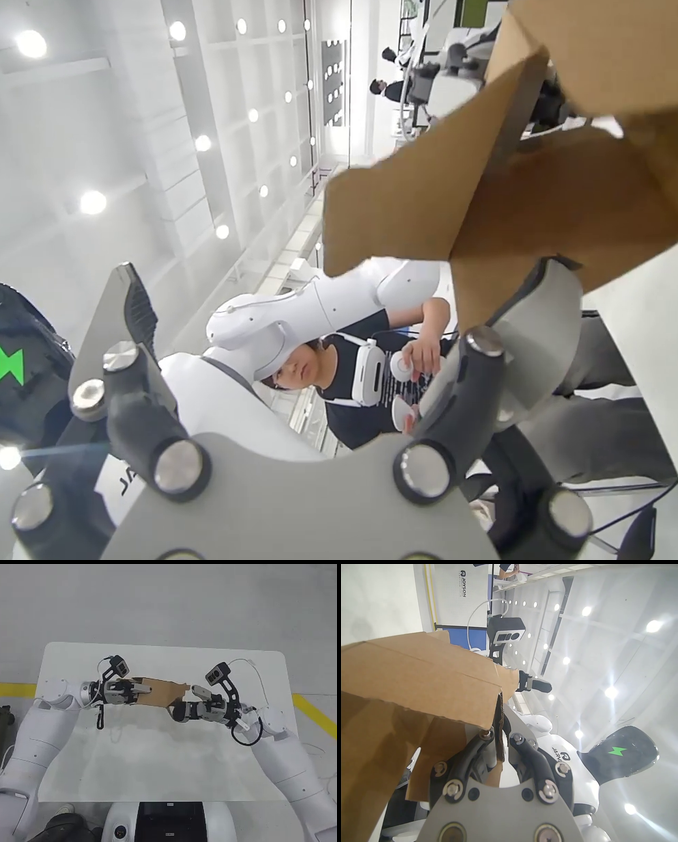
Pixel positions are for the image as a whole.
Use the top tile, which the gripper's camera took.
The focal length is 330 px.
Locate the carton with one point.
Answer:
(573, 183)

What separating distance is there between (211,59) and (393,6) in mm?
3359

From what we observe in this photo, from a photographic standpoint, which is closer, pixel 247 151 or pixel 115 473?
pixel 115 473

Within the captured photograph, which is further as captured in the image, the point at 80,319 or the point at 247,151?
the point at 247,151

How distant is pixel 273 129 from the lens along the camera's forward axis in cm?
596.1

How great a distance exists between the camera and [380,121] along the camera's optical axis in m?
6.192

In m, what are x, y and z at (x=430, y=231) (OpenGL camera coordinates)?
(0.029, 0.016, -0.110)

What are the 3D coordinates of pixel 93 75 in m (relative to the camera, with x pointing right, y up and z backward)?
(-3.023, 2.491, -3.368)

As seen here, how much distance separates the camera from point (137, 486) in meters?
0.305

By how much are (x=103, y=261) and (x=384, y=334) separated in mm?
4469

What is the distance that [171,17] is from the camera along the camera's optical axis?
3.877m

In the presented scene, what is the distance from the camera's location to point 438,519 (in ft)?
0.189

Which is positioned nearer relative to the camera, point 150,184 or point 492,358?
point 492,358

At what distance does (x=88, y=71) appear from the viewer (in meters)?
3.311

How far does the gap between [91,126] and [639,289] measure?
499.1 cm

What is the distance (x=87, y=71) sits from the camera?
3.299 meters

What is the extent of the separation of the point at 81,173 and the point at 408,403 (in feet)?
15.010

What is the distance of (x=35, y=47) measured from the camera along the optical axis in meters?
2.831
